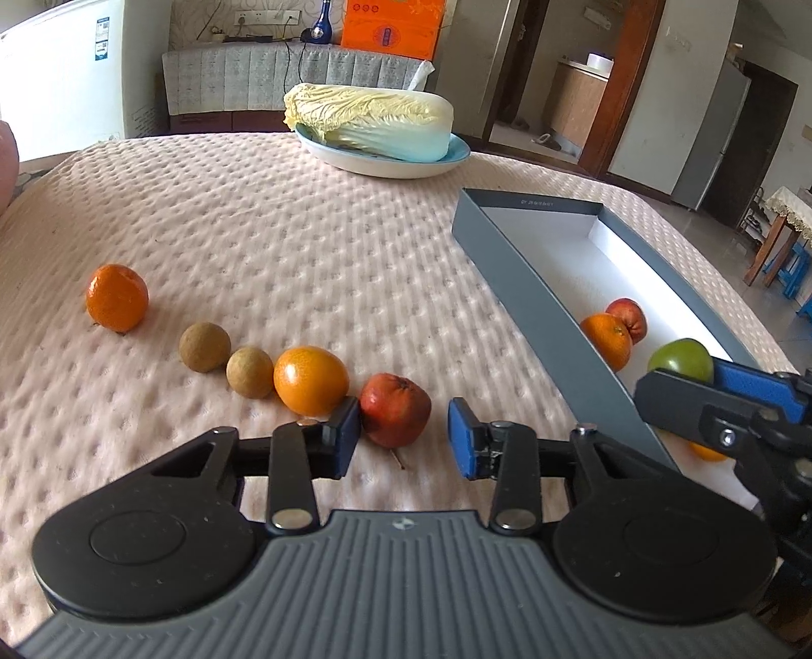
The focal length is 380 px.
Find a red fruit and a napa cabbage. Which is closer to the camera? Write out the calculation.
Red fruit: at (396, 411), depth ≈ 13.9 cm
Napa cabbage: at (371, 122), depth ≈ 36.4 cm
Depths: 13.9 < 36.4
Answer: red fruit
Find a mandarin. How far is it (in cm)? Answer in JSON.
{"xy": [117, 297], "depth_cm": 16.0}
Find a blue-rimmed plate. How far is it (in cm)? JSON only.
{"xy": [386, 170], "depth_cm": 35.0}
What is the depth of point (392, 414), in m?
0.138
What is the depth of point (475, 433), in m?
0.108
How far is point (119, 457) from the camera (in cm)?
12.5
